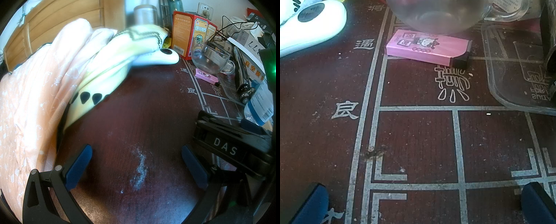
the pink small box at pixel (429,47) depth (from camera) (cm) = 18.6
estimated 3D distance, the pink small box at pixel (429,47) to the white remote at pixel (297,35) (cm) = 12.8
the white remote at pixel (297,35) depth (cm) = 18.8
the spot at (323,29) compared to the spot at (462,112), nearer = spot at (462,112)
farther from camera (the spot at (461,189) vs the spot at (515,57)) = spot at (515,57)
